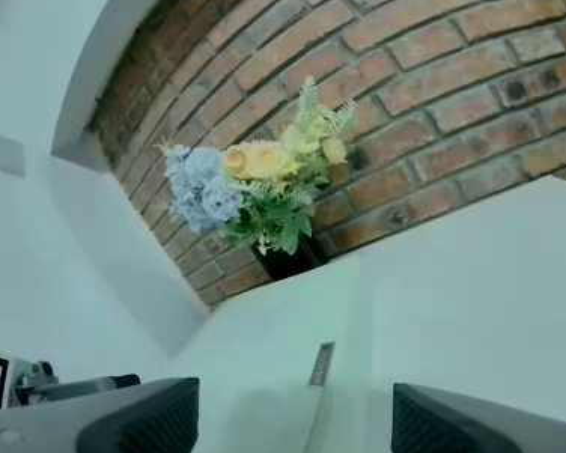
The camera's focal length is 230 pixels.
<question>What's the front-to-back distance from point x=154, y=417 to point x=328, y=140, relative to the camera? Answer in centimetres.</question>
<answer>24.1</answer>
<question>Judging by depth only, is point x=307, y=367 nearer to the viewer than point x=470, y=292? Return a boolean.</question>
<answer>True</answer>
<question>More than 30 cm between the camera and point x=426, y=366? Return a boolean.</question>
<answer>False</answer>
<question>Next: point x=486, y=389 or point x=479, y=139, which is closer to the camera?</question>
<answer>point x=486, y=389</answer>
<question>Work out how far point x=307, y=367 is from point x=486, y=389. Answer in centimetres.</question>
<answer>12.6</answer>
<question>Give an estimate of the distance between point x=426, y=366 and point x=328, y=140. Answer in centimetres.</question>
<answer>26.8</answer>
